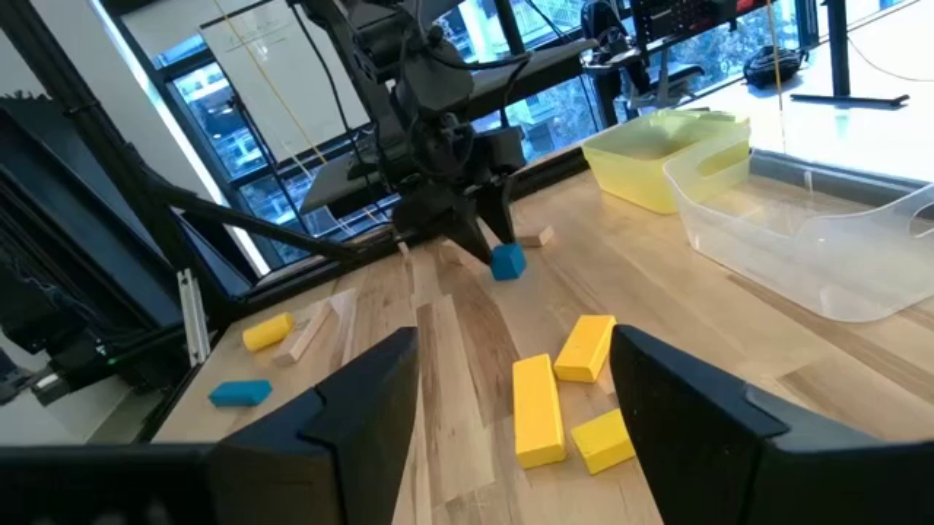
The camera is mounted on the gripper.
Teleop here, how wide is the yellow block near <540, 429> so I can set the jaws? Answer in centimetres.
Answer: 2.9 cm
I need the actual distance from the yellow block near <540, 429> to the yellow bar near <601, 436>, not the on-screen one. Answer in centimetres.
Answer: 4.3 cm
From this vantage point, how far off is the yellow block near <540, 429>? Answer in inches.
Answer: 11.8 in
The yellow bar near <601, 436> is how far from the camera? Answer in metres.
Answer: 0.270 m
